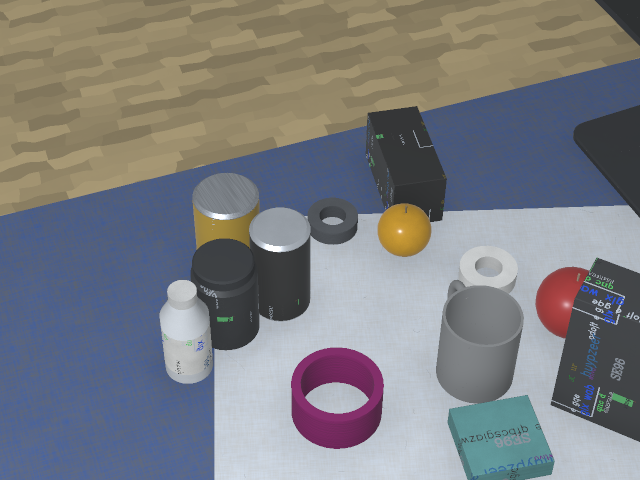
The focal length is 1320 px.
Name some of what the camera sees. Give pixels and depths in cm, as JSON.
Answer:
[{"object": "mug", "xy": [483, 325], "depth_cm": 143.6}]

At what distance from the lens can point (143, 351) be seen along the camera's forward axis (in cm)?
145.1

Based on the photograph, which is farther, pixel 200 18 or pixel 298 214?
pixel 200 18

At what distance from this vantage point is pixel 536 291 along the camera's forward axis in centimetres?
151.7

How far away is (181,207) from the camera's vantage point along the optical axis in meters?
1.605

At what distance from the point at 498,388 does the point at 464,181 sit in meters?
0.336

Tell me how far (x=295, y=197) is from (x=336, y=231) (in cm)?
9.3

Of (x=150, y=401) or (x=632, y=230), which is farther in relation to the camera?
(x=632, y=230)

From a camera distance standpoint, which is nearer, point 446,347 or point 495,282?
point 446,347

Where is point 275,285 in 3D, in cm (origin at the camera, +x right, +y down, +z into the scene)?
(-4.8, 4.9, 143.4)

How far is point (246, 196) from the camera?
1463 mm

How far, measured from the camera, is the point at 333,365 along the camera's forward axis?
4.600 ft

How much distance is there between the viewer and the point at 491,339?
1.447 metres

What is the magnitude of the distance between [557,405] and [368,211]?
35.0 centimetres

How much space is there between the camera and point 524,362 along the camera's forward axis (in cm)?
144.5

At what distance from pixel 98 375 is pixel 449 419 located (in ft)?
1.246

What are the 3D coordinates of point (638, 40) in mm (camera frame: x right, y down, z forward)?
(394, -247, 1634)

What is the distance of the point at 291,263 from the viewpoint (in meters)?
1.412
